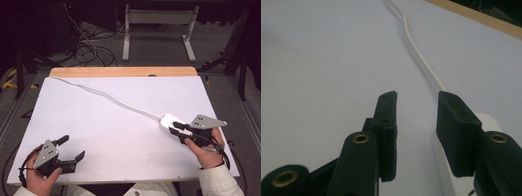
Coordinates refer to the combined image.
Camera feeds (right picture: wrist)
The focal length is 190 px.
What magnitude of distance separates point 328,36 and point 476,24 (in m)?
0.306

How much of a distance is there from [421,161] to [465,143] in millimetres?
139

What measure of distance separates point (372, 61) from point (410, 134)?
0.495ft

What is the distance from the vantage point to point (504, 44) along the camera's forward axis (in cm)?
35.6

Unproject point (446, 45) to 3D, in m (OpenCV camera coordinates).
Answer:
(0.100, -0.095, 0.350)

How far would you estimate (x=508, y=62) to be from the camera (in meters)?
0.318

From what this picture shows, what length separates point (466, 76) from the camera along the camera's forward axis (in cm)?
29.5

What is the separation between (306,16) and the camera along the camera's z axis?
424mm

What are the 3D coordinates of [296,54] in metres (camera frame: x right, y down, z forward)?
(-0.161, -0.073, 0.330)

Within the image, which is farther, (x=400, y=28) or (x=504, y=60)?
(x=400, y=28)

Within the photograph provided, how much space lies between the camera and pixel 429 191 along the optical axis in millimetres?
186

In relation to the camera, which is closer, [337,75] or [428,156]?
[428,156]

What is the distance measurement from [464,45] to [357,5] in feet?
0.902

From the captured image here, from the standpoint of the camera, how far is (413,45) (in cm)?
32.4

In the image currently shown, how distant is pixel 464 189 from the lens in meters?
0.155

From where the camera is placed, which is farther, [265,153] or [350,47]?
[350,47]

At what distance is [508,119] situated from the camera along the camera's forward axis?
0.243 metres
